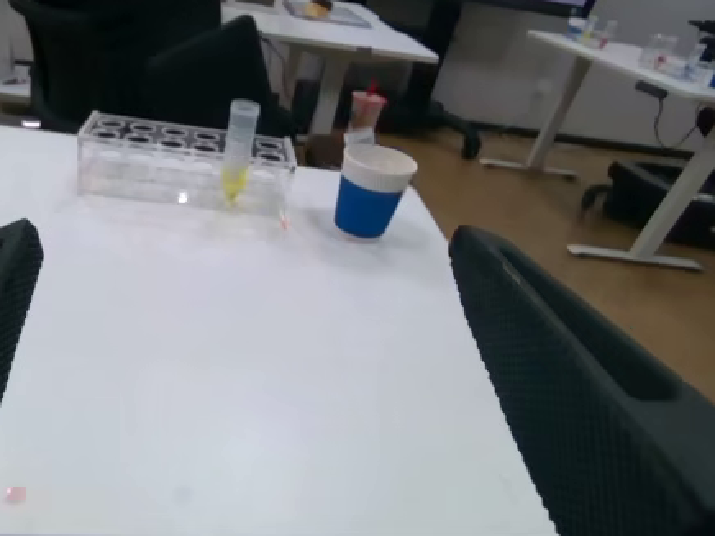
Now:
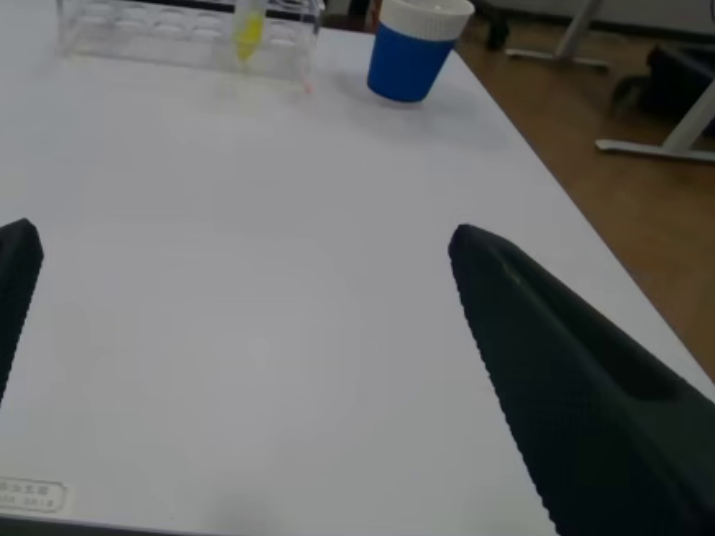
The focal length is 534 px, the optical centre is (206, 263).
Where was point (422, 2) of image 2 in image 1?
[374, 161]
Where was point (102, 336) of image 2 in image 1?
[109, 447]
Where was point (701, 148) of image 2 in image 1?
[664, 253]
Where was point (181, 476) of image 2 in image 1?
out of view
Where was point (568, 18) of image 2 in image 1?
[535, 131]
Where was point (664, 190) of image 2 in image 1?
[634, 293]
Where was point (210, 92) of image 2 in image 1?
[202, 228]
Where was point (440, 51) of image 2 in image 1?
[392, 199]
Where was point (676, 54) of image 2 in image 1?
[633, 168]
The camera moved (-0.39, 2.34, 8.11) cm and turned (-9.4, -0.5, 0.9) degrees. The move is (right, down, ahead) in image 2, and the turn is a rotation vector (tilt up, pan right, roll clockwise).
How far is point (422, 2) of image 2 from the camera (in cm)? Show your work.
In image 1: (374, 161)
Lens distortion: small
With the camera's turn undone = (374, 161) rotated by (9.4, 0.5, -0.9) degrees = (385, 63)
Disparity in y = 63 - 2 = 61 px
Pixels from centre = 63 - 263 = -200 px
Depth = (focal length * move down - pixels from centre * move ahead) / disparity = (534 * 2.34 - (-200) * 8.11) / 61 = (1249.56 - (-1622)) / 61 = 2871.56 / 61 = 47.1 cm
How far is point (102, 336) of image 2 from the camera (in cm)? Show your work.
In image 1: (109, 447)
Lens distortion: small
With the camera's turn undone = (109, 447) rotated by (9.4, 0.5, -0.9) degrees = (120, 355)
Disparity in y = 355 - 336 = 19 px
Pixels from centre = 355 - 263 = 92 px
Depth = (focal length * move down - pixels from centre * move ahead) / disparity = (534 * 2.34 - 92 * 8.11) / 19 = (1249.56 - 746.12) / 19 = 503.44 / 19 = 26.5 cm
